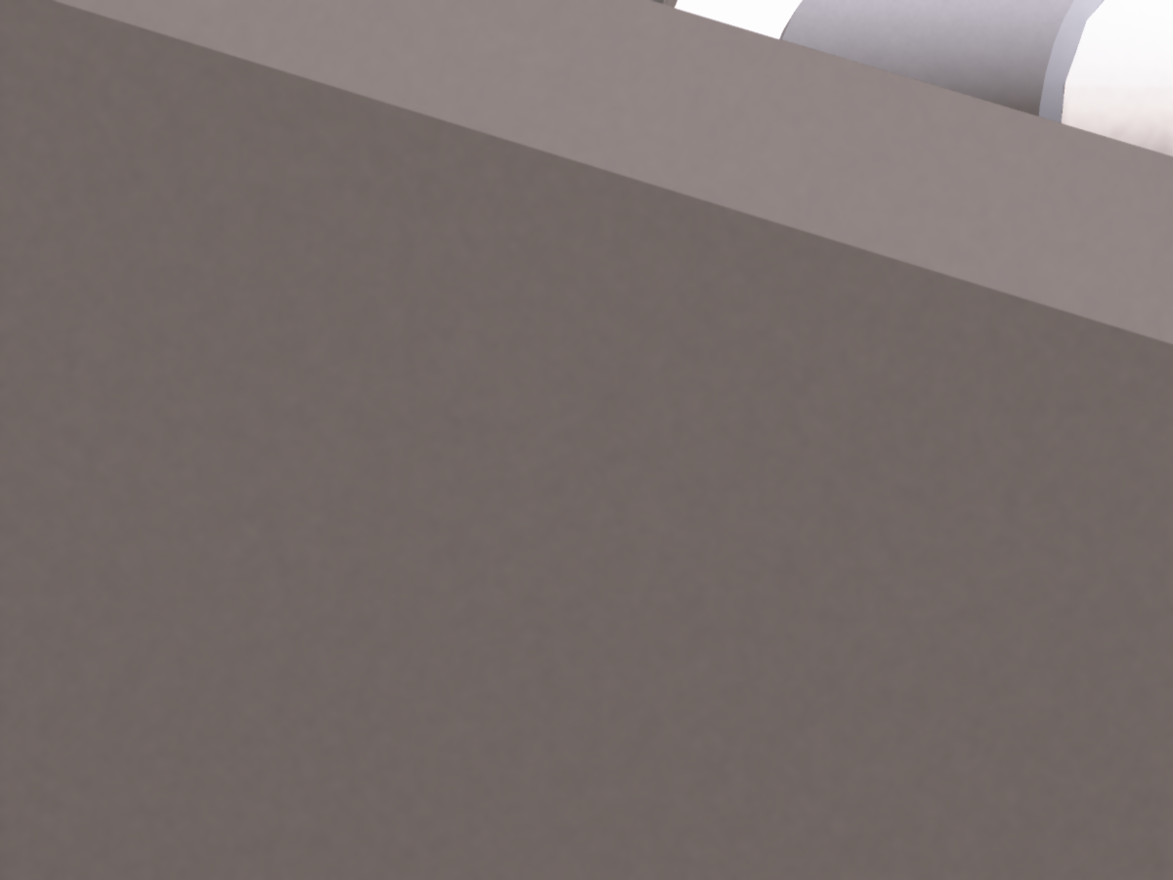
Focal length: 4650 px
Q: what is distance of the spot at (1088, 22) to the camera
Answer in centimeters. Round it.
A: 86 centimeters.
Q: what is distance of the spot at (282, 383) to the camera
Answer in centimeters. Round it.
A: 51 centimeters.
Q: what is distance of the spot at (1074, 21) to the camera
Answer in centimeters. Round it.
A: 86 centimeters.
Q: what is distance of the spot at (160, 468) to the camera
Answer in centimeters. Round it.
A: 55 centimeters.
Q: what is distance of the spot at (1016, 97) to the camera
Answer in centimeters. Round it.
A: 86 centimeters.
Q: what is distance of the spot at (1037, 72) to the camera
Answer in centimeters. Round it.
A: 86 centimeters.
